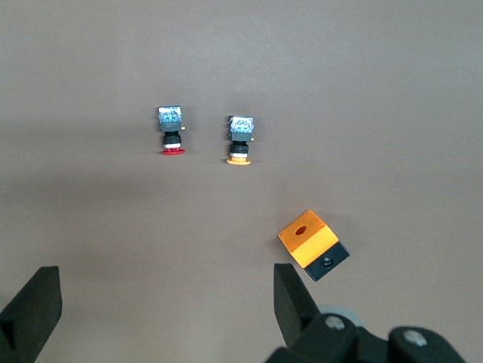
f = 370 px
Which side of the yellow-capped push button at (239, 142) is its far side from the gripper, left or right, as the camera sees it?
Right.
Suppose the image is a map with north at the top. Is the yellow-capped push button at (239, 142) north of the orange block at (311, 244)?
Yes.
